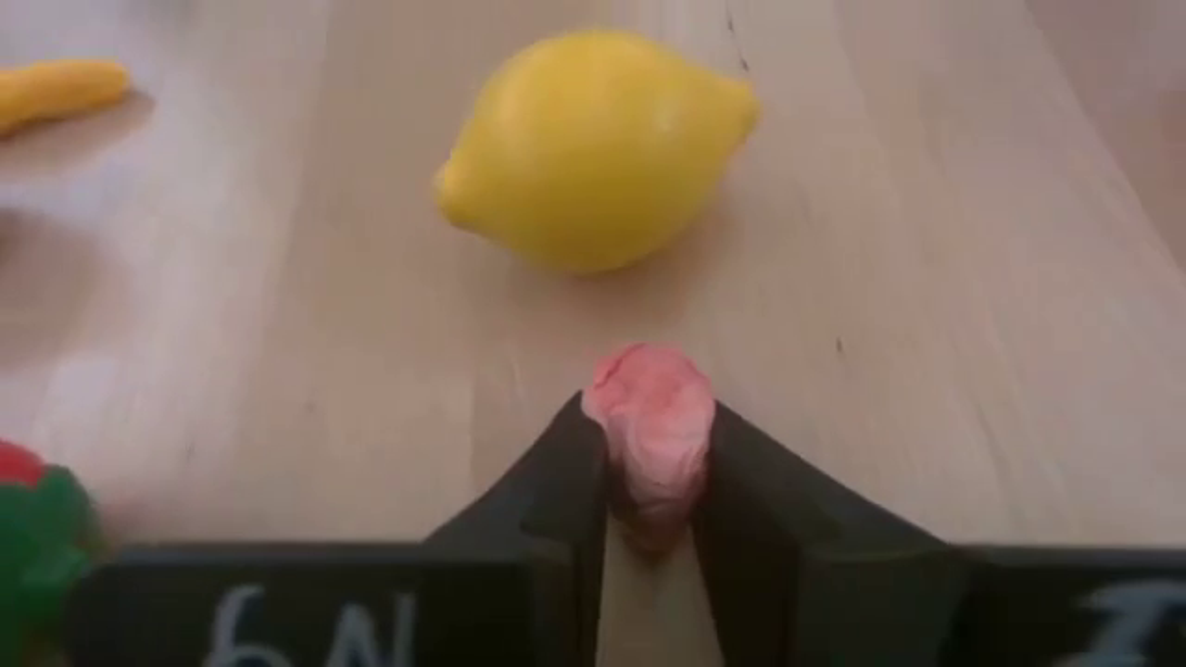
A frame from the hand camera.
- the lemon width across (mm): 46
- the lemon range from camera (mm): 100
